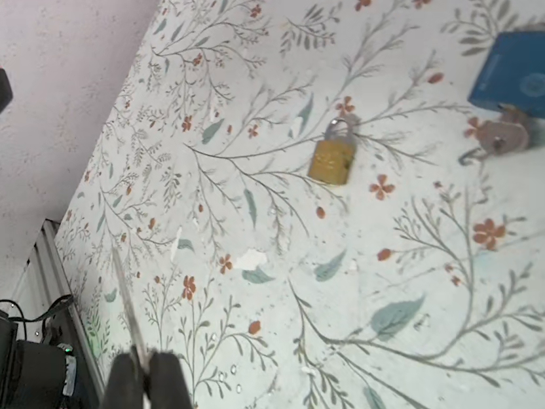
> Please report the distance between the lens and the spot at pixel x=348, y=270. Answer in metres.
0.282 m
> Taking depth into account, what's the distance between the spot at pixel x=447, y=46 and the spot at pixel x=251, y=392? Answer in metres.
0.228 m
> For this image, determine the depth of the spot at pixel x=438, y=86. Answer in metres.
0.274 m
